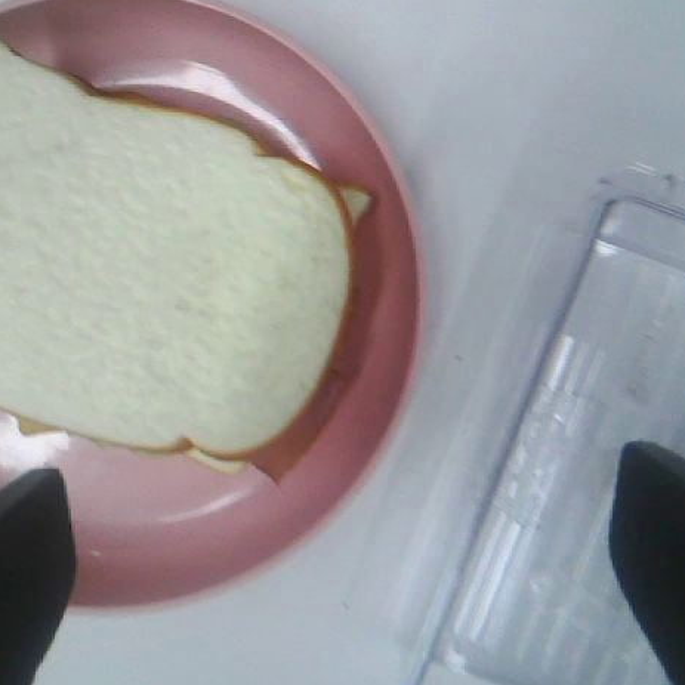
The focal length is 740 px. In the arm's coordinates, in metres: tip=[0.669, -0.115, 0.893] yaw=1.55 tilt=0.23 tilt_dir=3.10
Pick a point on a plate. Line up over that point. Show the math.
Plate: pixel (169, 527)
Spot straight below the gripper: (318, 361)
Error right in the picture ≈ -0.053 m
Error up in the picture ≈ -0.065 m
Picture right, in the arm's axes = (cos(yaw), sin(yaw)) = (cos(1.55), sin(1.55)) = (0.021, 1.000)
Picture up, in the arm's axes = (-sin(yaw), cos(yaw)) = (-1.000, 0.021)
Move = error right · picture right + error up · picture up = -0.053 · (0.021, 1.000) + (-0.065) · (-1.000, 0.021) = (0.064, -0.054) m
Target = tip + move = (0.669, -0.115) + (0.064, -0.054) = (0.733, -0.169) m
Distance to move = √(0.064² + (-0.054)²) = 0.084 m
Lined up to begin with (within 0.02 m)? 0.084 ≥ 0.02, so no
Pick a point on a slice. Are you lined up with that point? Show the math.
Slice: pixel (116, 275)
Spot straight below the gripper: (318, 361)
Error right in the picture ≈ -0.068 m
Error up in the picture ≈ 0.027 m
Picture right, in the arm's axes = (cos(yaw), sin(yaw)) = (cos(1.55), sin(1.55)) = (0.021, 1.000)
Picture up, in the arm's axes = (-sin(yaw), cos(yaw)) = (-1.000, 0.021)
Move = error right · picture right + error up · picture up = -0.068 · (0.021, 1.000) + 0.027 · (-1.000, 0.021) = (-0.028, -0.067) m
Target = tip + move = (0.669, -0.115) + (-0.028, -0.067) = (0.641, -0.182) m
Distance to move = √((-0.028)² + (-0.067)²) = 0.073 m
Lined up (within 0.02 m)? 0.073 ≥ 0.02, so no
